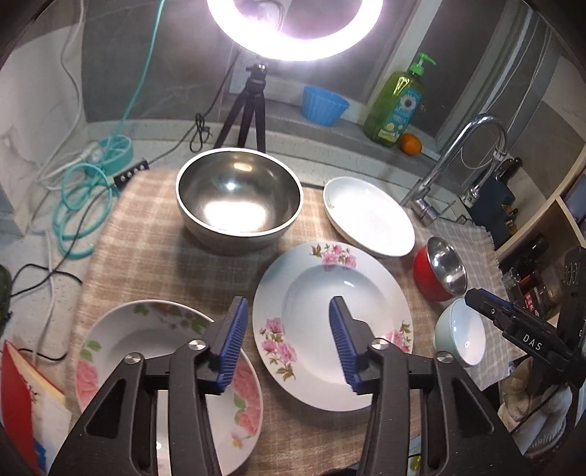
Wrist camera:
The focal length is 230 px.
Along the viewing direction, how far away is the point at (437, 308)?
31.7 cm.
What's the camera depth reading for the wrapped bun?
There isn't a wrapped bun in this view.
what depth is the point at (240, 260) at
26.5 cm.
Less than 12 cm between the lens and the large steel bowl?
Nope.
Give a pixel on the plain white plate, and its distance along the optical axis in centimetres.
(370, 216), 39.3 cm
